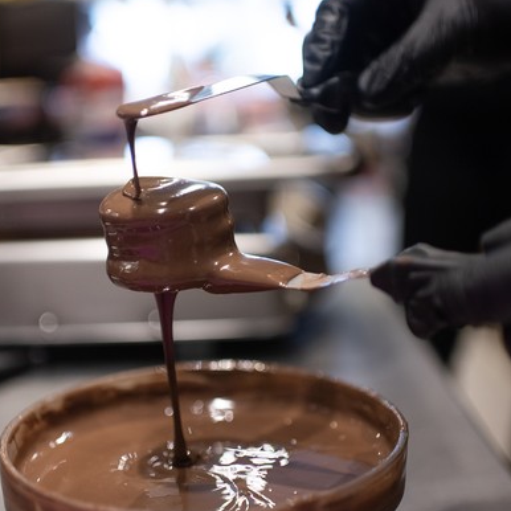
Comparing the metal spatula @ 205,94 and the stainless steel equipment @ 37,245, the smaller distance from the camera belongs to the metal spatula.
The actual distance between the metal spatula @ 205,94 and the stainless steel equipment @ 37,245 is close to 13 in.
